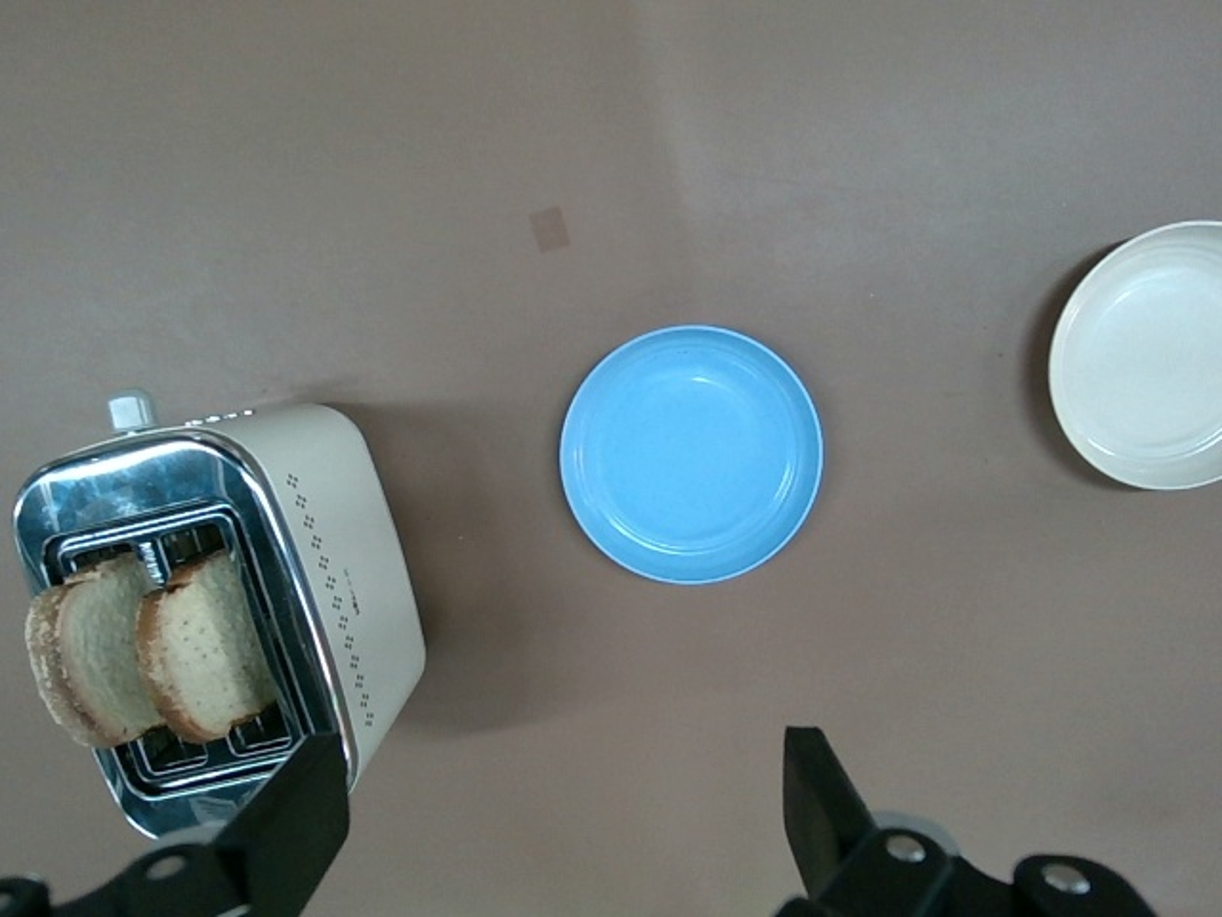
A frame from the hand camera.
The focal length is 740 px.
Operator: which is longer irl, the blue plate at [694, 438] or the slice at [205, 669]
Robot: blue plate
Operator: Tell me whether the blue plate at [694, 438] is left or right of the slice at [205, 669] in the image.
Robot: right
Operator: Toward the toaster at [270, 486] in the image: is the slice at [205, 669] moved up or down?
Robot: up
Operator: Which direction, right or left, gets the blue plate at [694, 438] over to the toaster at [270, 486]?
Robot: left
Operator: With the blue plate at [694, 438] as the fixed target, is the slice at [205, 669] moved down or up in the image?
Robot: up
